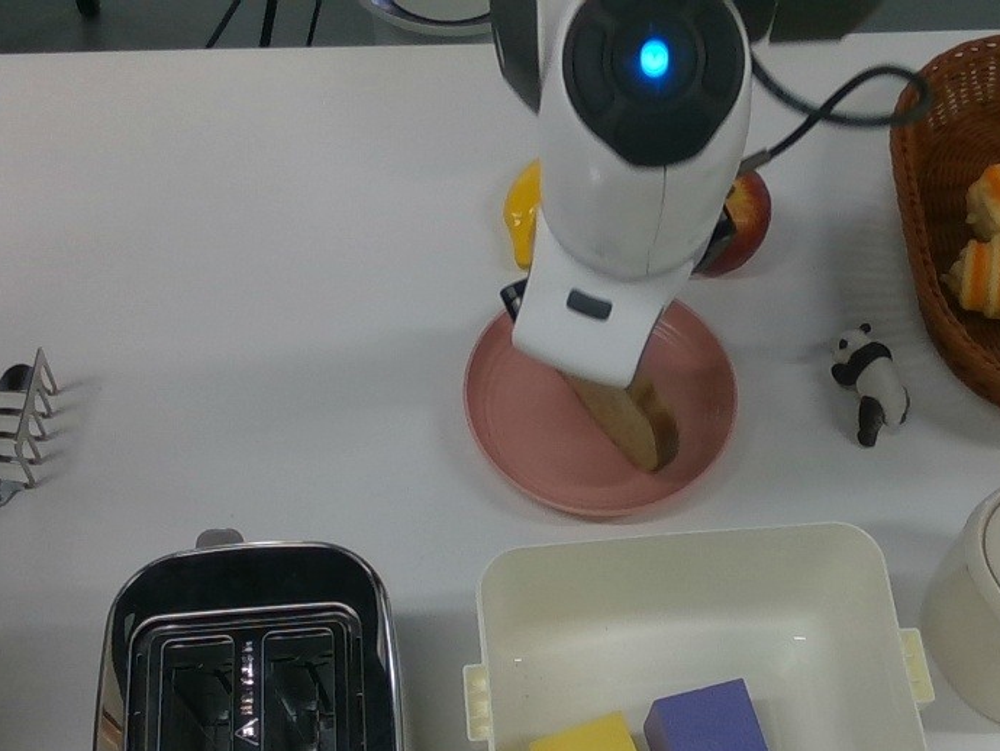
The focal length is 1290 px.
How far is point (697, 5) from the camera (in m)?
0.480
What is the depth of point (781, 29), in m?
0.559
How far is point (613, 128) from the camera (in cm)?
48.4
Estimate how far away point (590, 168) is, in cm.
50.2
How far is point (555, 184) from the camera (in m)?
0.546
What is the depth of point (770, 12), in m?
0.548
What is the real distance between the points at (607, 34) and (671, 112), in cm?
3.7
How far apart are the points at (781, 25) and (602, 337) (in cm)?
16.0
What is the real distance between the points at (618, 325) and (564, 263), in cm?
3.9
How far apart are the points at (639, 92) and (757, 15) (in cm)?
10.4
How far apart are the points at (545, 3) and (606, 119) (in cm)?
6.9
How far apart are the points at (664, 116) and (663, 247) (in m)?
0.106
